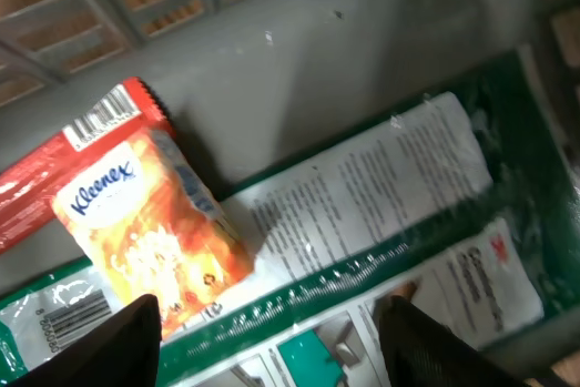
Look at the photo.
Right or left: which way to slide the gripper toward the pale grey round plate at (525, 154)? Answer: not in the image
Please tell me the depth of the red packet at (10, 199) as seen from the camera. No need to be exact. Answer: 159 millimetres
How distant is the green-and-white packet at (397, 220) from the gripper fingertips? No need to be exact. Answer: 102 millimetres
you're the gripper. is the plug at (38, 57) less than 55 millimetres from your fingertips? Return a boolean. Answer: plug not found
